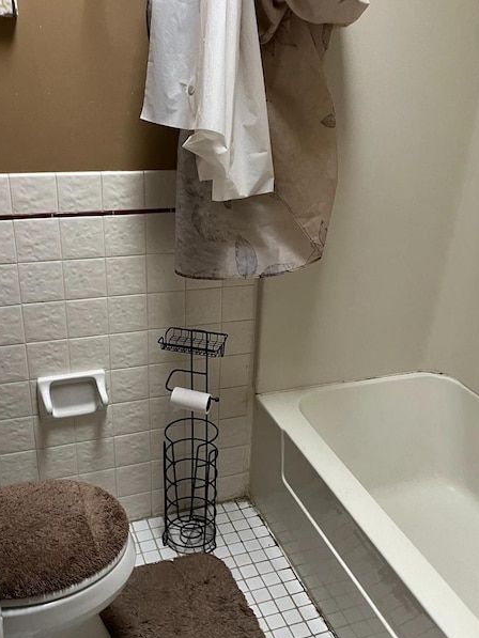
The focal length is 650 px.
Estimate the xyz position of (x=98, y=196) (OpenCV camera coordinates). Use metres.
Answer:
(-0.35, -0.30, 1.61)

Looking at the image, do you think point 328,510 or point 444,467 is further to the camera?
point 444,467

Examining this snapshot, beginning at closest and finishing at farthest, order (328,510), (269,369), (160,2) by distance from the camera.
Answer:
(160,2), (328,510), (269,369)

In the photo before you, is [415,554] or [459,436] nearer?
[415,554]

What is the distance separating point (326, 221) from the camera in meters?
1.65

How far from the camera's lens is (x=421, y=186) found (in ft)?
6.30

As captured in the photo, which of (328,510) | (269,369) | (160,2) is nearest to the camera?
(160,2)

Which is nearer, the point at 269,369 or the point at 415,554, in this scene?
the point at 415,554

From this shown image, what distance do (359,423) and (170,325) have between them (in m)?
0.71

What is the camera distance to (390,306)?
205cm

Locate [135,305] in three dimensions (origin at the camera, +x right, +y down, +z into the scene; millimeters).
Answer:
(-283, -37, 1754)

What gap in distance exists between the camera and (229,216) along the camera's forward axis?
1.55 meters

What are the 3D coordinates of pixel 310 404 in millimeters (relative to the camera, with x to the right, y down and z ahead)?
(222, 268, 2006)

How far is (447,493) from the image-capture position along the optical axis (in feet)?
6.85

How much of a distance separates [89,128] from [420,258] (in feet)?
3.49

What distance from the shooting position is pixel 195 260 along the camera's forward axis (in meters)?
1.56

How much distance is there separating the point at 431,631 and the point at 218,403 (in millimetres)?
915

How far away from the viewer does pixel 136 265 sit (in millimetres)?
1712

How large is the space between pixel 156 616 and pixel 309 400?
766mm

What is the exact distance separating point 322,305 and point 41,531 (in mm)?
1017

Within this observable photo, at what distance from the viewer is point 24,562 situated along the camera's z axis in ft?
4.25

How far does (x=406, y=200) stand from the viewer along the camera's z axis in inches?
75.5

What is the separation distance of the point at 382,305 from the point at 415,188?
1.19 feet
